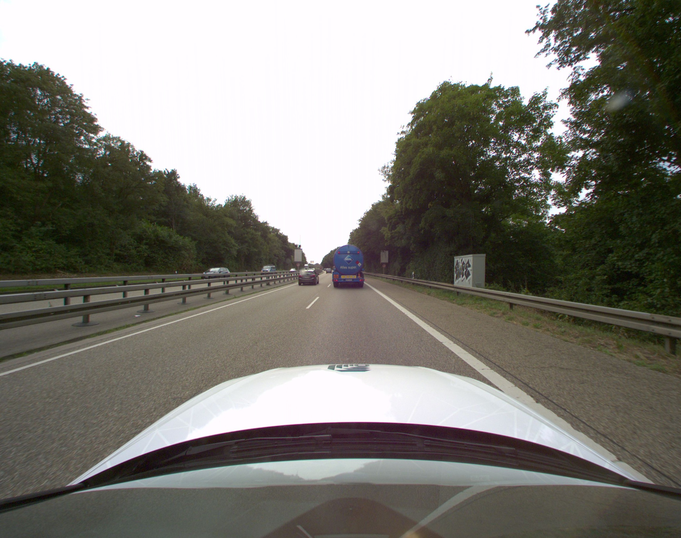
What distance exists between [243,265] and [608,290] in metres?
62.5

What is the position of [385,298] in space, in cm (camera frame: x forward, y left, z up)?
(1303, -205, -155)

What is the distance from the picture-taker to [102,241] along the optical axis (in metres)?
25.6

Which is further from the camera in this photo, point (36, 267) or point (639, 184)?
point (36, 267)

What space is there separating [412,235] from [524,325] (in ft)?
51.2

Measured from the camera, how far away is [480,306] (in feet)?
30.6

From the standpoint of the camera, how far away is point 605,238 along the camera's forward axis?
9312 millimetres

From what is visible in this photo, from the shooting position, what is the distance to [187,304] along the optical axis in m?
10.8

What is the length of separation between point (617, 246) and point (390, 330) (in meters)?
7.92

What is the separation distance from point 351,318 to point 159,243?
35.5 meters

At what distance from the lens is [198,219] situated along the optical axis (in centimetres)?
4335

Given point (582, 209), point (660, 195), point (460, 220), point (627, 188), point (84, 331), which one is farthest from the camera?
point (460, 220)

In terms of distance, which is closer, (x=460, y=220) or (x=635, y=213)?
(x=635, y=213)

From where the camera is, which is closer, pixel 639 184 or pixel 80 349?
pixel 80 349

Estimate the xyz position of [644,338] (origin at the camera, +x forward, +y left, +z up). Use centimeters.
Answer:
(657, -772, -181)

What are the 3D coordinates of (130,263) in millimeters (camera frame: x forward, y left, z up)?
(30282, 25491, 427)

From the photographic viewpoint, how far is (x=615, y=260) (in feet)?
25.5

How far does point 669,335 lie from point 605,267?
7.21 m

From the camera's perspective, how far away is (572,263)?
39.5 feet

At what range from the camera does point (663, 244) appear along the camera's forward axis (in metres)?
7.26

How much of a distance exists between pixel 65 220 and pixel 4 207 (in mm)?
3282

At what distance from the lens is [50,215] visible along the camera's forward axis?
21944mm

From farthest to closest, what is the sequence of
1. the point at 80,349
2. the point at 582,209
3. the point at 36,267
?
the point at 36,267 > the point at 582,209 > the point at 80,349
